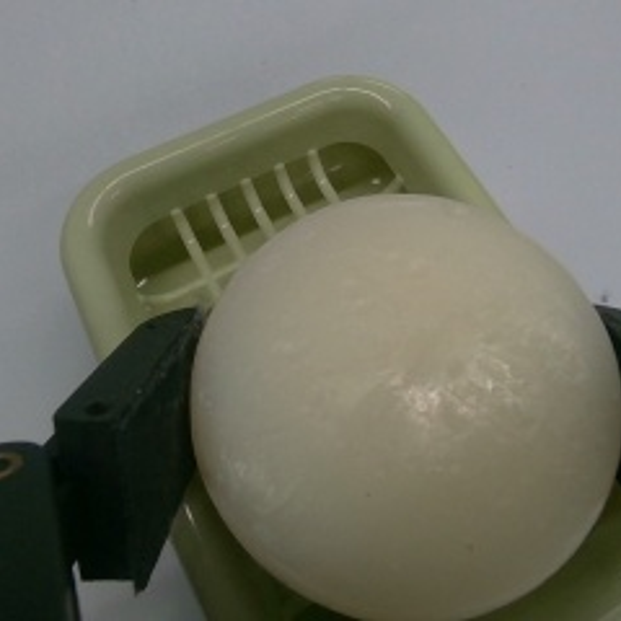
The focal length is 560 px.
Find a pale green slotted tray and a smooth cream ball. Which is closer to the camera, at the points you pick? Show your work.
Pale green slotted tray: pixel (174, 213), depth ≈ 12.7 cm
Smooth cream ball: pixel (407, 392), depth ≈ 7.1 cm
Comparison: 7.1 < 12.7
Closer to the camera: smooth cream ball
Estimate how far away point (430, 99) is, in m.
0.168
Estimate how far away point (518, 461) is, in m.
0.071
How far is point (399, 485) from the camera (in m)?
0.069
